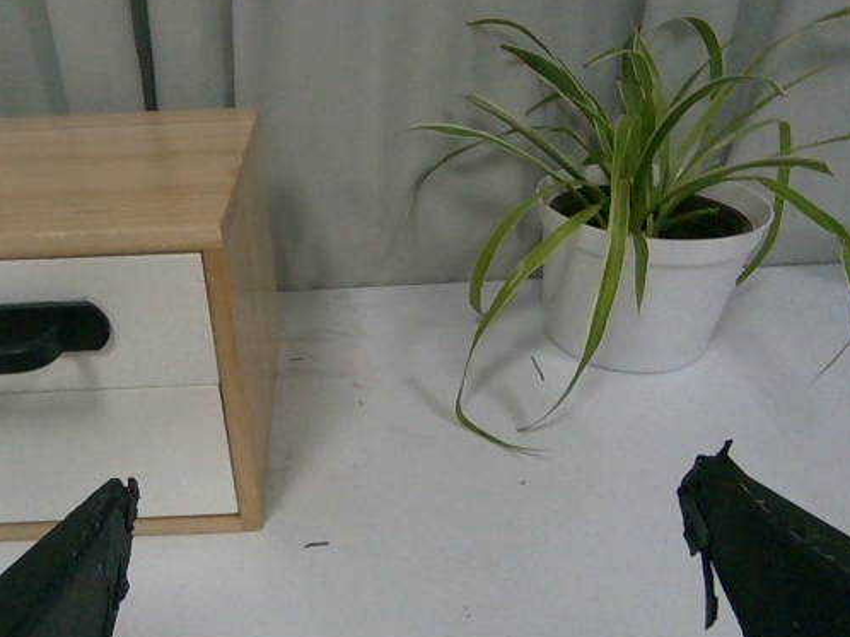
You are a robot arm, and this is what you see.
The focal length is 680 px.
**Estimate how much forward motion is left before the fingertips draw even with the drawer @ (x=156, y=294). Roughly is fine.**
0.23 meters.

**Side of the drawer @ (x=156, y=294) with respect to the end effector: left or right?**
Left.

